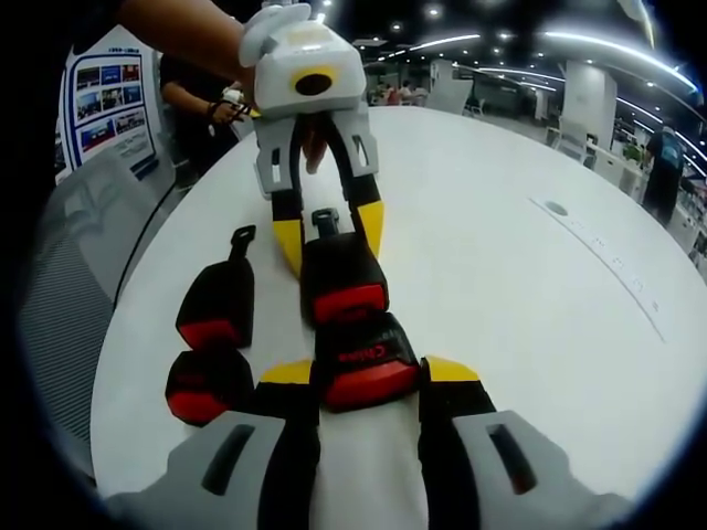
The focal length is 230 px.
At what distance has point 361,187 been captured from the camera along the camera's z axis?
169 millimetres

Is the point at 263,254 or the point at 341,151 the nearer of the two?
the point at 341,151

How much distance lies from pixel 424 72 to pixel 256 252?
20.345 feet

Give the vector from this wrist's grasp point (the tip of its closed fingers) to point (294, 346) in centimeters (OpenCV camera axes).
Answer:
(-4.5, -1.0, 1.0)

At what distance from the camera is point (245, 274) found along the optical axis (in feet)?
0.524

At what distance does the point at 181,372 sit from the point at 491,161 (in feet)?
1.779

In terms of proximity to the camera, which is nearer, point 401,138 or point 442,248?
point 442,248

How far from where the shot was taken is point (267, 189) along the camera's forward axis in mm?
155

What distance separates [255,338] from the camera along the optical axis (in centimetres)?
14.0

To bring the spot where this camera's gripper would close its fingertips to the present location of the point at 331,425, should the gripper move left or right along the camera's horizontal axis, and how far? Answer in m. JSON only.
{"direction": "left", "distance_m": 0.019}

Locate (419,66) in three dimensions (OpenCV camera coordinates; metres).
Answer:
(1.414, -4.741, 4.051)

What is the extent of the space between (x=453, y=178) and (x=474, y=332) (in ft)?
0.866

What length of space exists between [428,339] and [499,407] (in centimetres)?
6.3

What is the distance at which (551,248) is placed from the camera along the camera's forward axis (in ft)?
0.614

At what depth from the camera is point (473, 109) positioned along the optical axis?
374.8 centimetres

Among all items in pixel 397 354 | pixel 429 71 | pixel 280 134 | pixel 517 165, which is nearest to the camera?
pixel 397 354

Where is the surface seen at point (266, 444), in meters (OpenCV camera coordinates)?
(-0.026, 0.050, 0.046)

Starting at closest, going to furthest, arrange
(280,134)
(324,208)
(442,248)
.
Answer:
(280,134)
(442,248)
(324,208)

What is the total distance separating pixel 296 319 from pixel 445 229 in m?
0.161

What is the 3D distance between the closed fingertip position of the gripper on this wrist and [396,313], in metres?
0.043

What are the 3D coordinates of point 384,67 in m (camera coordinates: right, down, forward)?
(0.582, -4.679, 4.159)

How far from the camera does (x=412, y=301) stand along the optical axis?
156 mm

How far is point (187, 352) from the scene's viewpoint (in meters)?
0.102

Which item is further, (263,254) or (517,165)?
(517,165)

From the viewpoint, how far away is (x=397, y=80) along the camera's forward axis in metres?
4.318

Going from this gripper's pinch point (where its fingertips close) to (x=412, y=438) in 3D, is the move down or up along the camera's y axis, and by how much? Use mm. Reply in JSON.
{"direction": "down", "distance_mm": 25}

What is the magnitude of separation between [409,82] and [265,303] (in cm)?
611.8
